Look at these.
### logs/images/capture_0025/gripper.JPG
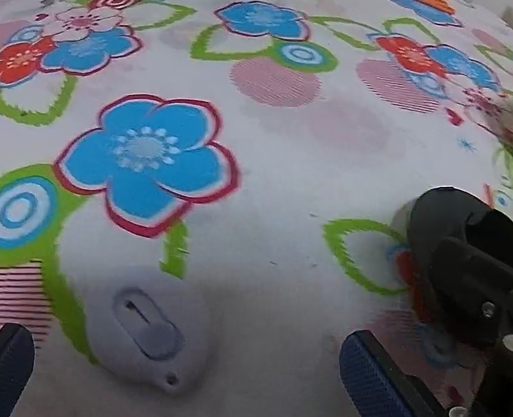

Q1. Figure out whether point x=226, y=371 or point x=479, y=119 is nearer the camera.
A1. Point x=226, y=371.

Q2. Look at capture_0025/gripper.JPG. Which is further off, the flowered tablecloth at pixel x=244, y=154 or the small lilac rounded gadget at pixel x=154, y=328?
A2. The flowered tablecloth.

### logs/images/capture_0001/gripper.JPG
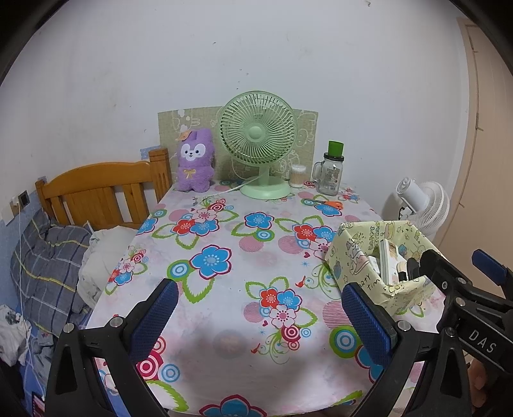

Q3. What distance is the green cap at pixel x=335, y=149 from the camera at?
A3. 57.7 cm.

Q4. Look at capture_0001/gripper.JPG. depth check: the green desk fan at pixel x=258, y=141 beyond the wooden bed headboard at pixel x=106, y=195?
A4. No.

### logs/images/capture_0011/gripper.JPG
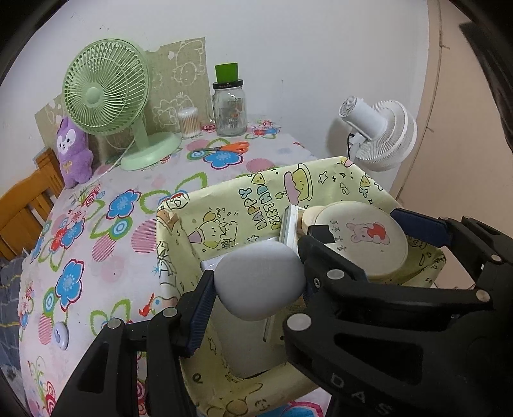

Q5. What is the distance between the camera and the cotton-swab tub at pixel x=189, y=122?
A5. 44.4 cm.

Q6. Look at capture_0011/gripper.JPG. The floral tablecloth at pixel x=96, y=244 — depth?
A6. 24.4 cm.

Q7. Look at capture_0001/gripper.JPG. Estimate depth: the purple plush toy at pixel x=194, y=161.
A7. 60.1 cm.

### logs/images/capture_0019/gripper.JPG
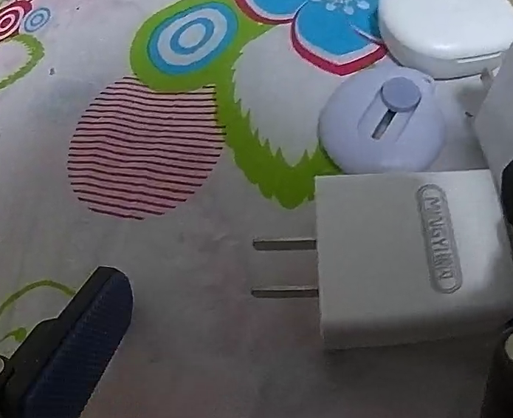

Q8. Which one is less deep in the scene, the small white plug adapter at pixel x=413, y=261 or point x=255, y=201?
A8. The small white plug adapter at pixel x=413, y=261.

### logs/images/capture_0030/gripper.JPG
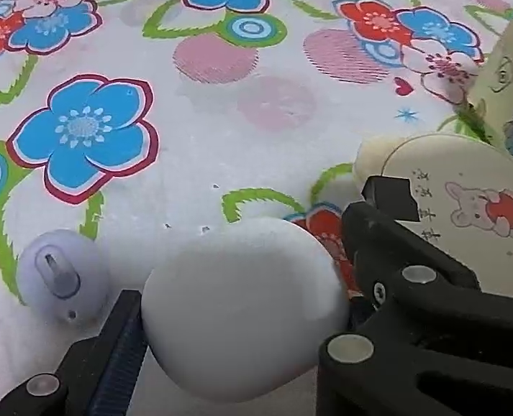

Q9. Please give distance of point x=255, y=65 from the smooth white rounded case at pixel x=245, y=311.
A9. 19.6 cm.

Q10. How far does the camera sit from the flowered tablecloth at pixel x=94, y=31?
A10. 28.1 cm.

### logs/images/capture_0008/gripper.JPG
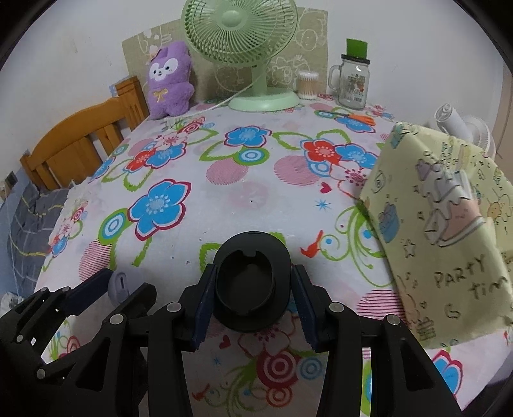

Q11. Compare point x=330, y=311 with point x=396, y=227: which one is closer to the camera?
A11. Point x=330, y=311.

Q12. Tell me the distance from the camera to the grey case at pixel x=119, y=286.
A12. 12.2 cm.

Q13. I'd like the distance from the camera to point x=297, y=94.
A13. 45.1 cm.

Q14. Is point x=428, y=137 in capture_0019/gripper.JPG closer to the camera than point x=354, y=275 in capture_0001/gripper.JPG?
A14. Yes.

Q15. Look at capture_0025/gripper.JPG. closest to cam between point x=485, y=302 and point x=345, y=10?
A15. Point x=485, y=302.

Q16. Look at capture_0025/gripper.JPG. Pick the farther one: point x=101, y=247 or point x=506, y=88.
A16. Point x=506, y=88.

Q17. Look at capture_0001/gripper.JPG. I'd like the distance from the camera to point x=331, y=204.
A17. 60.4 cm.

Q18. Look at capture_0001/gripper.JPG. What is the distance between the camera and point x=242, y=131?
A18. 46.9 cm.

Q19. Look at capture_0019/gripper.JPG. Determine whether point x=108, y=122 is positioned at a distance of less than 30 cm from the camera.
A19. Yes.

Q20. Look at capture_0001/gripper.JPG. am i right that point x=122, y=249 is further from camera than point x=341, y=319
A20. Yes.

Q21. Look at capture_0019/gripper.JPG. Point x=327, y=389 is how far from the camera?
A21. 10.7 cm.

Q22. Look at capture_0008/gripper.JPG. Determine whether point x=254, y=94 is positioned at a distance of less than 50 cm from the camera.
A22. Yes.

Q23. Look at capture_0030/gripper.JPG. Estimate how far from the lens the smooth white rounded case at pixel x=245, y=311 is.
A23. 10.5 cm.

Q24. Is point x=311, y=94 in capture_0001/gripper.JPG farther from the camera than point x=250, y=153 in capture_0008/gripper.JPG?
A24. Yes.

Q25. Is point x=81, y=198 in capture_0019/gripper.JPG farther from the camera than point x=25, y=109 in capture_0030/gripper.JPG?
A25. No.

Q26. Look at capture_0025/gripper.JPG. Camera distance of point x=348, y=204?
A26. 17.2 cm.

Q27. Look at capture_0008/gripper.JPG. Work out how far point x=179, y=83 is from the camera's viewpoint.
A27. 38.0 cm.

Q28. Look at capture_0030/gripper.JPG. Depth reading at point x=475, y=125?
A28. 25.0 cm.

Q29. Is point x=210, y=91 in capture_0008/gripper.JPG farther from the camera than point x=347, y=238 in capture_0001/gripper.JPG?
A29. Yes.

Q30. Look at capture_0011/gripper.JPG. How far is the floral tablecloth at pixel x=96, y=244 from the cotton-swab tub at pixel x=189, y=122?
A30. 37.0 cm.

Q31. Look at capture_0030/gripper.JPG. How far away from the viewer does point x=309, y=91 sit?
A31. 25.3 cm.

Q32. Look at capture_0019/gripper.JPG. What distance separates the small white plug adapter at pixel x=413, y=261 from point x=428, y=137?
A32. 5.2 cm.

